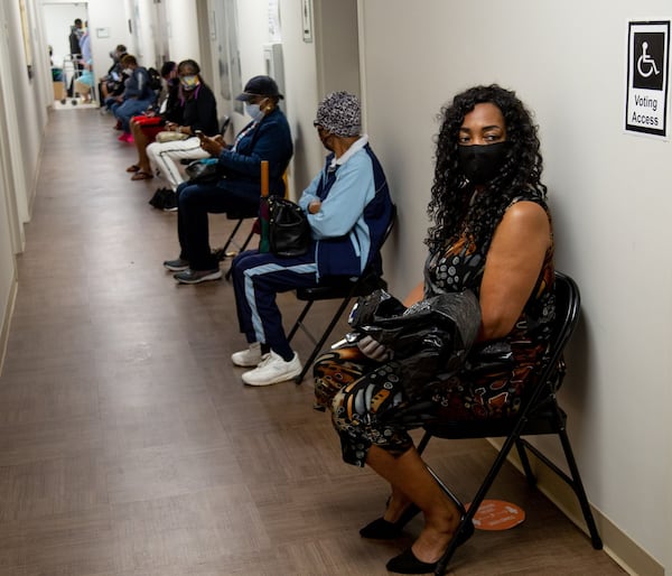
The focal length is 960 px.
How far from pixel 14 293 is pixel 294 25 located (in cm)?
257

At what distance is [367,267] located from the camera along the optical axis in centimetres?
461

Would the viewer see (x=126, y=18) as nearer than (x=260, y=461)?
No

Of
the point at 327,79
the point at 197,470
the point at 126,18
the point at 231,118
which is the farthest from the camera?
the point at 126,18

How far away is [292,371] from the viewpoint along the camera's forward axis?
4.73 m

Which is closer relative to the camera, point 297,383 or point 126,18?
point 297,383

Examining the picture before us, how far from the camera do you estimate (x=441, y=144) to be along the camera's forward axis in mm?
3139

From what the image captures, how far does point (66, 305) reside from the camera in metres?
6.19

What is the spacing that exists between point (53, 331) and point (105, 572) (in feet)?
9.22

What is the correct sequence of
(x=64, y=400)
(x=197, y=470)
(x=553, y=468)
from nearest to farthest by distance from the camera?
(x=553, y=468) < (x=197, y=470) < (x=64, y=400)

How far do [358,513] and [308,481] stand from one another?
330 millimetres

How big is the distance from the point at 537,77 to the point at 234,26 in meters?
6.29

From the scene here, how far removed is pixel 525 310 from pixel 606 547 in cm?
80

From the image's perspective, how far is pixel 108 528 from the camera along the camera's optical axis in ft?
11.1

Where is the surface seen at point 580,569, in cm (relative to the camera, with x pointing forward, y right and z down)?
(296, 75, 87)

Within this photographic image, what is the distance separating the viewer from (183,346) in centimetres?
534

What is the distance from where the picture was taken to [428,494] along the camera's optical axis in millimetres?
2980

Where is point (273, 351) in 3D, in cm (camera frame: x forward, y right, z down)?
(473, -30, 31)

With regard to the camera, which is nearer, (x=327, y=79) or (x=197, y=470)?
(x=197, y=470)

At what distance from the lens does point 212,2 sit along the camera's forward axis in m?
10.2

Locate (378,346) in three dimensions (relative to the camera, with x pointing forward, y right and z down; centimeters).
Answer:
(292, 13, 18)

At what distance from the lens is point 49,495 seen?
366 cm

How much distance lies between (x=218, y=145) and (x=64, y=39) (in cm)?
2519
